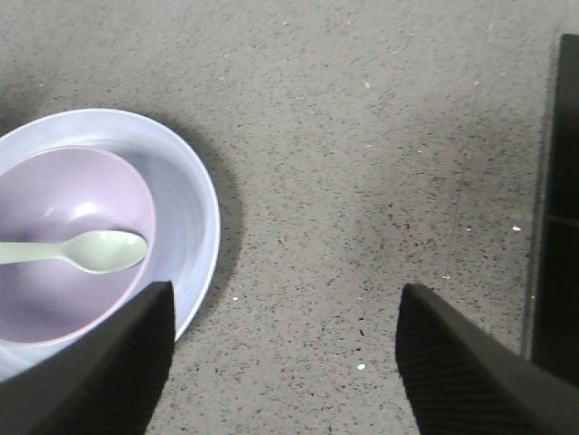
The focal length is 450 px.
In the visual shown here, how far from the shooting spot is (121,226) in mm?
348

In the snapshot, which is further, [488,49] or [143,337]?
[488,49]

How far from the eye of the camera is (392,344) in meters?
0.115

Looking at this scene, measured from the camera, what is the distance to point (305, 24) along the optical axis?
1.414 feet

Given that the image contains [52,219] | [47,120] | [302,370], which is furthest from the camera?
[47,120]

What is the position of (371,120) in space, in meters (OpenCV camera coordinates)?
(0.070, -0.071, 0.381)

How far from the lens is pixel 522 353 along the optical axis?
11.76 inches

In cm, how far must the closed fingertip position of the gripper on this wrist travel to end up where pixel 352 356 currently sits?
20.3

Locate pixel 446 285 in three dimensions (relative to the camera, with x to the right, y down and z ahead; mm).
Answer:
(112, 58, 319)

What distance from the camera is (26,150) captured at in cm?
37.3

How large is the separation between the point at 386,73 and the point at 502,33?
4.45 inches

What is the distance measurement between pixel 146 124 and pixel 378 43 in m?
0.222

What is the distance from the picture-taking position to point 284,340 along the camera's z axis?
312 mm

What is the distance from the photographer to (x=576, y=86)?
376mm

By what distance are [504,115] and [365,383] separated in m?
0.243

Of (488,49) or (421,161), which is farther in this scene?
(488,49)

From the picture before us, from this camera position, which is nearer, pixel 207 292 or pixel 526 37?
pixel 207 292

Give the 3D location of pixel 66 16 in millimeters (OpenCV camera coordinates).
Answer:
(-232, -194, 468)

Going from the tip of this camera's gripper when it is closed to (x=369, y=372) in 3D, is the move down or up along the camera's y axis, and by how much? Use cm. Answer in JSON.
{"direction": "down", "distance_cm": 8.3}

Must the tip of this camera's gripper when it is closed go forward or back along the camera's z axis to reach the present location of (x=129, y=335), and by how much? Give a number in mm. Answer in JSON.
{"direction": "back", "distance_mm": 34}

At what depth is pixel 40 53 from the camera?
44.9 centimetres

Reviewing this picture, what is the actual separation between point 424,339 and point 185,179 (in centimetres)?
28.5

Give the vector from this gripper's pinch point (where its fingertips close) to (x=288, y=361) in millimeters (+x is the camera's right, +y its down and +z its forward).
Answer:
(-1, 78, 186)

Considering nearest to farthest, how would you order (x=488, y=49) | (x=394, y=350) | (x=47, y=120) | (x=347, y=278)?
(x=394, y=350), (x=347, y=278), (x=47, y=120), (x=488, y=49)

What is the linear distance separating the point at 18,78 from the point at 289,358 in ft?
1.224

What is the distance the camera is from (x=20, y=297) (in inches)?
12.22

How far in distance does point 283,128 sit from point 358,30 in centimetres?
12.7
